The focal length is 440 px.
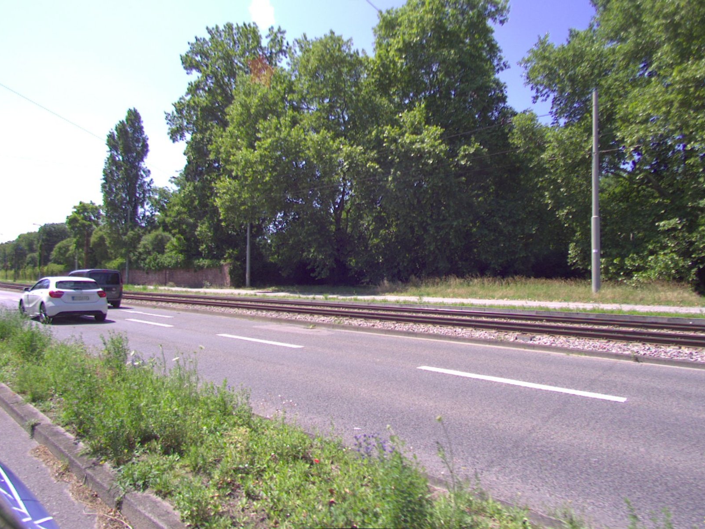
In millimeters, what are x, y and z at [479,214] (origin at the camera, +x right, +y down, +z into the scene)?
(9032, -3484, 31186)

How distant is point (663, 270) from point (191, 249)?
3941cm

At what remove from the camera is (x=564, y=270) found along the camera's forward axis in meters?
36.5

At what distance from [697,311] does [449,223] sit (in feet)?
53.7

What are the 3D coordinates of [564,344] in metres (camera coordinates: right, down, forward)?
(4.57, 1.67, 9.46)

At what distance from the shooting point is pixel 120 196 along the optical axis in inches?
2280

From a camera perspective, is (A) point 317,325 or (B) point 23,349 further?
(A) point 317,325

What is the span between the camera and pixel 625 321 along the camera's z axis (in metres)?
13.7

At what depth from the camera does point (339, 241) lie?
38.2 metres

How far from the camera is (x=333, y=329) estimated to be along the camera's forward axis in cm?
1329

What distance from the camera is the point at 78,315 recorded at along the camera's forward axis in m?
12.7

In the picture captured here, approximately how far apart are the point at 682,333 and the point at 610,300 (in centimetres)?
932

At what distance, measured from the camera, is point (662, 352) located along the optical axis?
8386mm

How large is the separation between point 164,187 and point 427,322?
6429 centimetres

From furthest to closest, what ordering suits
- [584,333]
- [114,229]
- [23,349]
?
[114,229] → [584,333] → [23,349]

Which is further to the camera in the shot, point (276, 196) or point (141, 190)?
point (141, 190)

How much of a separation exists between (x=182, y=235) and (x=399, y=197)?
2673cm

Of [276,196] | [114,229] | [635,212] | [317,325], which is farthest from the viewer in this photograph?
[114,229]

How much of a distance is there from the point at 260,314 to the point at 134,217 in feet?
163

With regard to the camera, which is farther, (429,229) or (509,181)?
(509,181)

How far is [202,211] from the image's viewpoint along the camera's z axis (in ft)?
149

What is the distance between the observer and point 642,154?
2639cm

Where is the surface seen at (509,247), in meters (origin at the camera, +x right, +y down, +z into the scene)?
(11.05, -1.16, 30.88)
